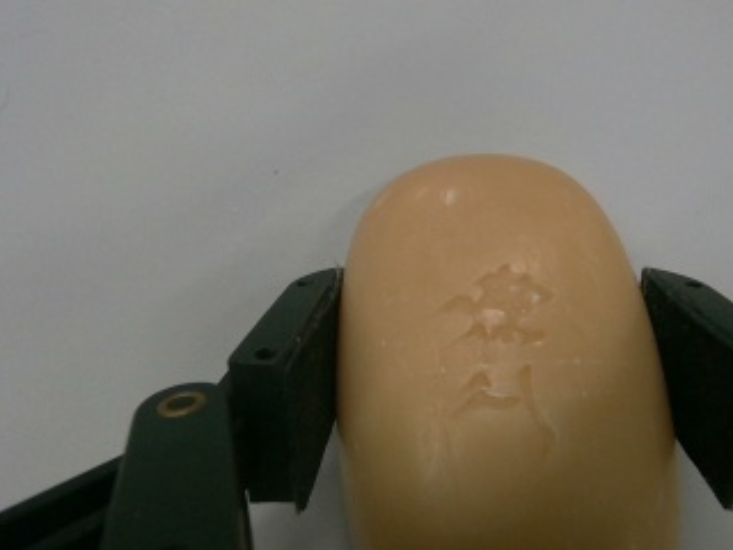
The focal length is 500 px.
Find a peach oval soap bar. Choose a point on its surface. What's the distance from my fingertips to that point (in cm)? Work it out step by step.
Where the fingertips would meet: pixel (482, 308), depth ~ 11.4 cm
Peach oval soap bar: pixel (505, 425), depth ~ 6.8 cm
Ahead = object depth - fingertip depth = 6.8 - 11.4 = -4.6 cm
Right of the fingertips ~ -0.1 cm
Down from the fingertips ~ 1.3 cm
Total distance = sqrt(ahead**2 + right**2 + down**2) = sqrt((-4.6)**2 + (-0.1)**2 + 1.3**2) = 4.8 cm
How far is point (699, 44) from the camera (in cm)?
13.9
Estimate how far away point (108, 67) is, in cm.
13.9
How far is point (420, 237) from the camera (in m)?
0.08
